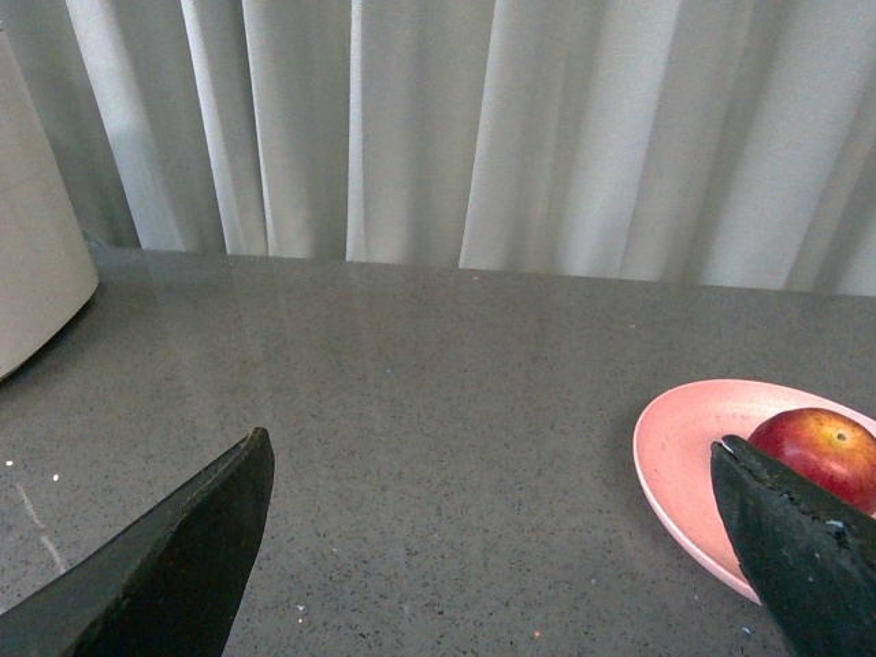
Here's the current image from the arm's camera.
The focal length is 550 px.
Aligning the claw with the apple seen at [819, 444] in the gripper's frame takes 23.5 centimeters to the right and 16.2 centimeters down.
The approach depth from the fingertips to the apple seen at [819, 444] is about 18.6 centimeters.
